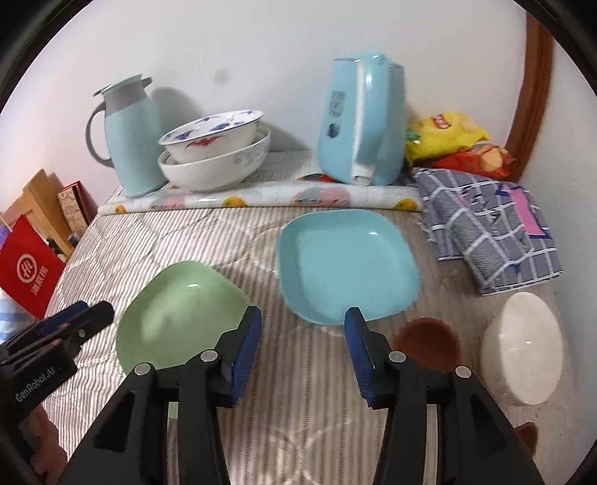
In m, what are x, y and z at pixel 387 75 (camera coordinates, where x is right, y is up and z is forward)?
(0.093, 0.199, 0.185)

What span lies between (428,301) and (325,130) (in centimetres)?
28.0

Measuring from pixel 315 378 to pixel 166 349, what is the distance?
15.2 centimetres

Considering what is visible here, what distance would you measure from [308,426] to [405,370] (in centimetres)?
14.4

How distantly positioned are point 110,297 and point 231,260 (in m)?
0.19

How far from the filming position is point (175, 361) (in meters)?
0.18

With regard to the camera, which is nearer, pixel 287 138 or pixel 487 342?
pixel 487 342

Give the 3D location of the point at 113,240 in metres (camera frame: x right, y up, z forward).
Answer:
(-0.332, 0.024, 0.301)

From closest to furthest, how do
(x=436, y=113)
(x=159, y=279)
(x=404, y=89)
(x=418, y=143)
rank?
(x=159, y=279)
(x=404, y=89)
(x=418, y=143)
(x=436, y=113)

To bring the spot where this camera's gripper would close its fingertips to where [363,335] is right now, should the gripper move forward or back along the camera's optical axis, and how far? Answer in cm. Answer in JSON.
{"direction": "back", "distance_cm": 4.3}

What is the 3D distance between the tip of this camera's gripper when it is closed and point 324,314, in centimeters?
9.0

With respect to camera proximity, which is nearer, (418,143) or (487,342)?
(487,342)

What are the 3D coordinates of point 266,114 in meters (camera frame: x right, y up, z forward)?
(-0.074, 0.280, 0.396)

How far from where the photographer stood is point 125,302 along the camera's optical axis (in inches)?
9.08

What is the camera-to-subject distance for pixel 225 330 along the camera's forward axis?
0.20 meters

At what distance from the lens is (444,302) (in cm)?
22.4

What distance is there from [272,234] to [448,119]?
1.268ft

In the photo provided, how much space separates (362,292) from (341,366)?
8.0 centimetres

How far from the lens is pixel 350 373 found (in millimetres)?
186

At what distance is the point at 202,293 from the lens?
22.5 cm

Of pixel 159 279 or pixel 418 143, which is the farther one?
pixel 418 143

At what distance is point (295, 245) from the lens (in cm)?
26.5

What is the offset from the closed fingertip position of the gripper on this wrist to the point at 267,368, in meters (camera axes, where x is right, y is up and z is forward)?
(-0.034, -0.068, 0.062)

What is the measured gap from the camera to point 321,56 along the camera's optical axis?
0.989 feet

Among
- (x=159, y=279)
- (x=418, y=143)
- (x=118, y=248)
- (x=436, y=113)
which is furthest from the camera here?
(x=436, y=113)

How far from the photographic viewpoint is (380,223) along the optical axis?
268 mm

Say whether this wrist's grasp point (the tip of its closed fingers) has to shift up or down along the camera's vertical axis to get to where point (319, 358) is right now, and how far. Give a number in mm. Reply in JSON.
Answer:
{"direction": "down", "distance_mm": 59}
